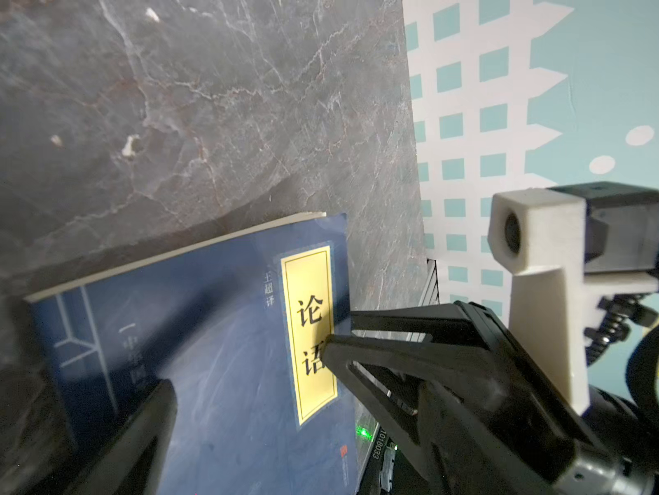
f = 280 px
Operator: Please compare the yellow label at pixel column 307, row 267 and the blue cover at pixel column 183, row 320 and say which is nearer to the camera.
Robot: The blue cover.
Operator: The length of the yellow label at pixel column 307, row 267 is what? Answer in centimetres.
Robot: Around 9.0 cm.
